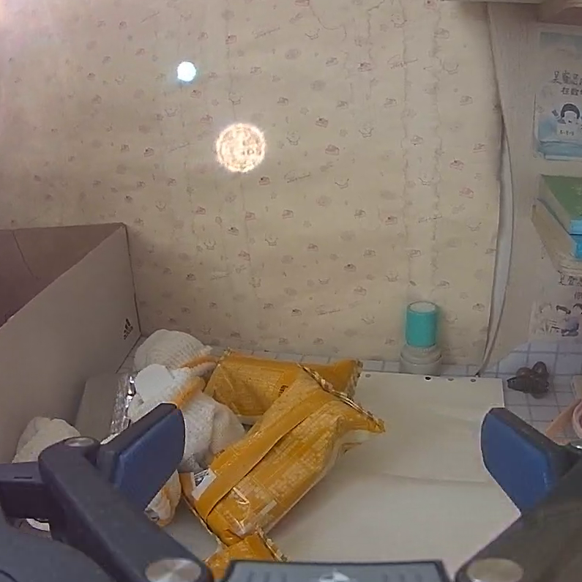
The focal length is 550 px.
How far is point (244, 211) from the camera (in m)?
0.46
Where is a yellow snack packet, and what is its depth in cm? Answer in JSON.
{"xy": [263, 475], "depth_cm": 29.2}
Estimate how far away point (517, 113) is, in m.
0.36
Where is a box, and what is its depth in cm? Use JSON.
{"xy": [7, 342], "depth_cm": 29.7}
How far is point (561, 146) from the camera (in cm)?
36.4
